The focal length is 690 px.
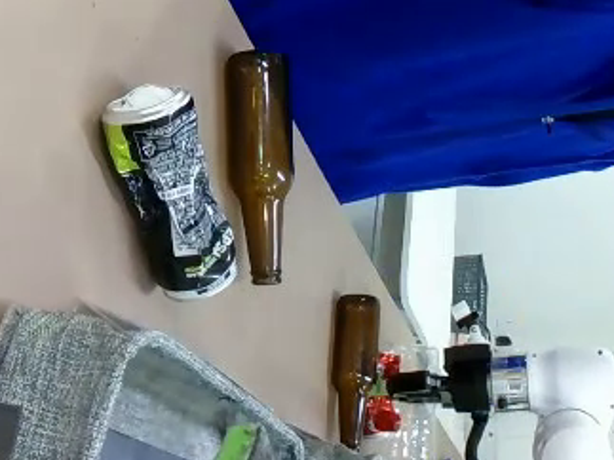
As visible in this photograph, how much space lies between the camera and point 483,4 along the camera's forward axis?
64.0cm

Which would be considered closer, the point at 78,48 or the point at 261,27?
the point at 78,48

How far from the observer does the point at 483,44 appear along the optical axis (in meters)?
0.65

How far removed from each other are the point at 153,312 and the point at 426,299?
1.11m

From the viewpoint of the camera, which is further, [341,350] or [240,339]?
[341,350]

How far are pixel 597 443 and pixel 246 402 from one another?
0.54 meters

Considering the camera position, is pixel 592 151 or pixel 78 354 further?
pixel 592 151

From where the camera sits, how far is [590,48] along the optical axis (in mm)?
642

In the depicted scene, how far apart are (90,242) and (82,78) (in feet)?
0.32

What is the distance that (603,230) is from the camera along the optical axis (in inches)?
118.13

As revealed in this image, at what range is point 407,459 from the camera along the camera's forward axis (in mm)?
1160

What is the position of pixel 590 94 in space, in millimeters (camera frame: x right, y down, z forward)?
(302, -147, 686)

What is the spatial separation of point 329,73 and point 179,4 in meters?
0.24

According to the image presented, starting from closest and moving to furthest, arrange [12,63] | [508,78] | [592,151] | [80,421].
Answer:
[80,421], [12,63], [508,78], [592,151]

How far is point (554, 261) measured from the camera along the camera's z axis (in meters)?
3.25

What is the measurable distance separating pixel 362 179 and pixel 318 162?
6.3 cm

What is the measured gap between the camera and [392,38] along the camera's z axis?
675 mm

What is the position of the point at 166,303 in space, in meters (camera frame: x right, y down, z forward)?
(-0.099, 0.051, 0.474)

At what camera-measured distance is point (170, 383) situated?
1.299 feet

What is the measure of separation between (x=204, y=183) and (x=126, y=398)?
0.15m

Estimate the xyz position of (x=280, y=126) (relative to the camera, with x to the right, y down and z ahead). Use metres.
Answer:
(-0.022, -0.086, 0.565)

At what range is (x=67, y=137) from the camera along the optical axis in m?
0.38

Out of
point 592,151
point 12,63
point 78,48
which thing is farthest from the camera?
point 592,151
